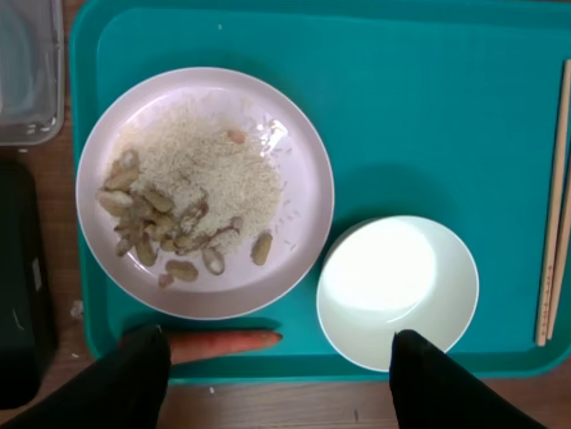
lateral correction for the chopstick at column 557, row 179: right
the round white plate at column 222, row 296 horizontal side vs hand: left
gripper advance to level with the round white plate at column 222, row 296: 190 mm
